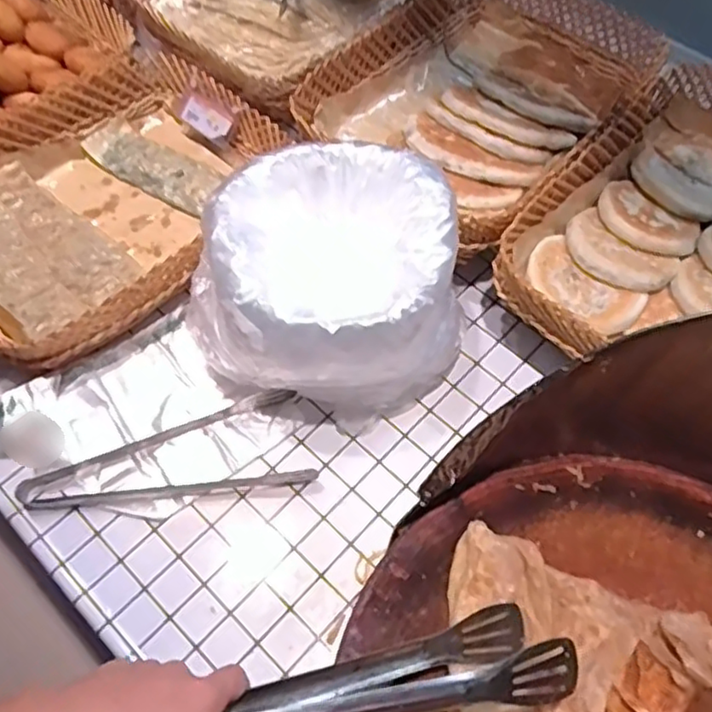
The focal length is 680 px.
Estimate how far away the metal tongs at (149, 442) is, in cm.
67.7
